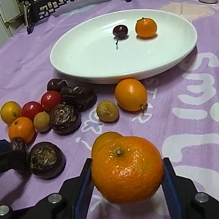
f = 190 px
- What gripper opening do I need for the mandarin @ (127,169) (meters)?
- Maybe 0.041 meters.
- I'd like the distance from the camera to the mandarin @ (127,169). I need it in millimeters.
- 96 millimeters from the camera.
